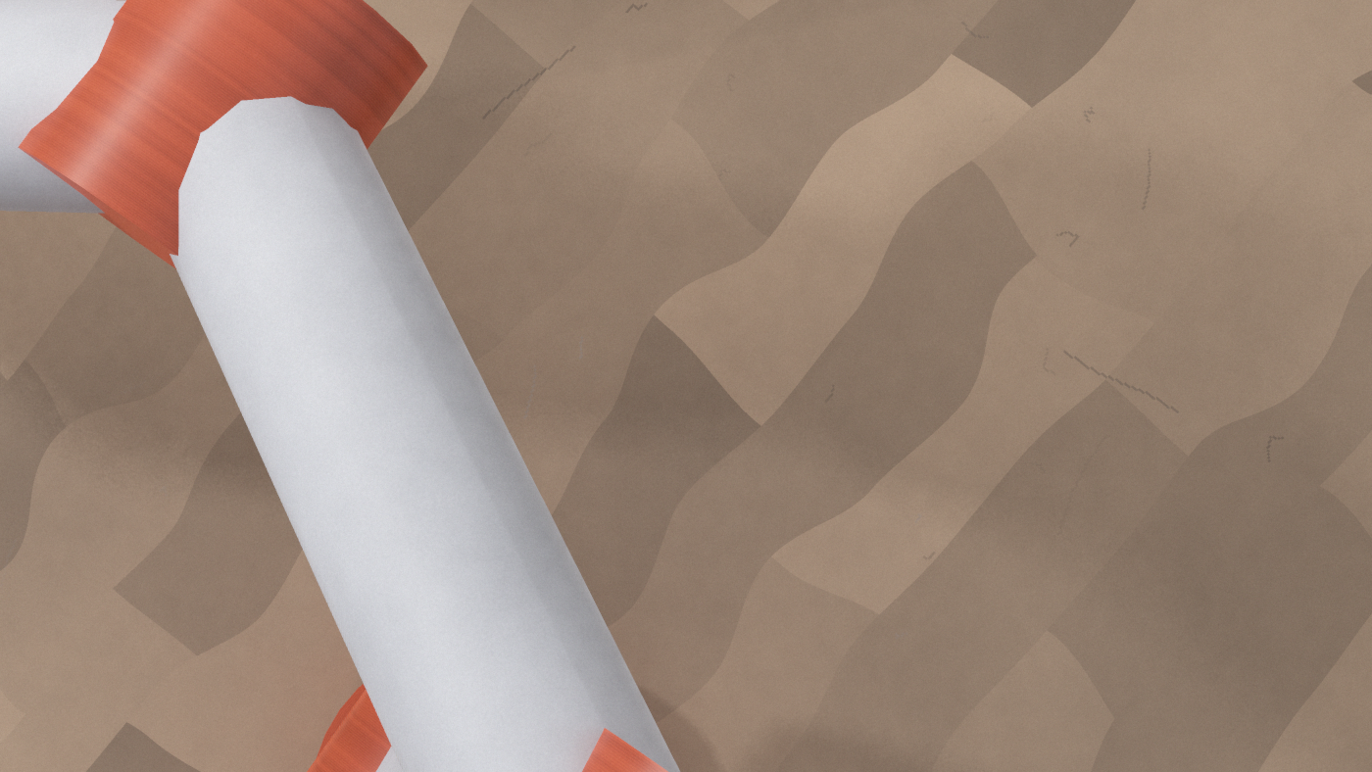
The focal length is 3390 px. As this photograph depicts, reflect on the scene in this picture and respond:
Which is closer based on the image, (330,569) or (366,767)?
(330,569)

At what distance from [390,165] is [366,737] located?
9.13 inches

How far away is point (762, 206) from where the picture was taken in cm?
109.5

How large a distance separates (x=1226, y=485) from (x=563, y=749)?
1.271 ft

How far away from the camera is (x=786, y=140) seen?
109.8cm

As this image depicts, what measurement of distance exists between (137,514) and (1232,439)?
1.152 ft

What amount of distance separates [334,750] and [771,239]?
0.245 m

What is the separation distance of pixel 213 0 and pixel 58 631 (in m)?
0.290

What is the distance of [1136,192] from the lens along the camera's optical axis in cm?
109.4

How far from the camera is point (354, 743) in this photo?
0.942 metres

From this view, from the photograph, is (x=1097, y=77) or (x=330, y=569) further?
(x=1097, y=77)

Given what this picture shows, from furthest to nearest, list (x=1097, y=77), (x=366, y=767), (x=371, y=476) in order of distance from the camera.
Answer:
(x=1097, y=77) → (x=366, y=767) → (x=371, y=476)

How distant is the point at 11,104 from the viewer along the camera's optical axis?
877 mm

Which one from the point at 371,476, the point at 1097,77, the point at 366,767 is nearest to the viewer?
the point at 371,476

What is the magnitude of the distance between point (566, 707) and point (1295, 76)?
0.441 m

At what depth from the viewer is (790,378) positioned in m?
1.087

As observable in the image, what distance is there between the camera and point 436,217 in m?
1.095

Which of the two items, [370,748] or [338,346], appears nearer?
[338,346]

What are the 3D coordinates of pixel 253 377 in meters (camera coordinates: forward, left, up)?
(0.829, 0.106, 0.002)

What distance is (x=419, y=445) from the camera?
2.625 ft

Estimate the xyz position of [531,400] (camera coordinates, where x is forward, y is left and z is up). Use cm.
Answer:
(108.7, 5.0, -0.5)

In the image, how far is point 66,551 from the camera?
1082mm

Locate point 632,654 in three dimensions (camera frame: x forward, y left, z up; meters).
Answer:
(1.076, 0.017, -0.086)
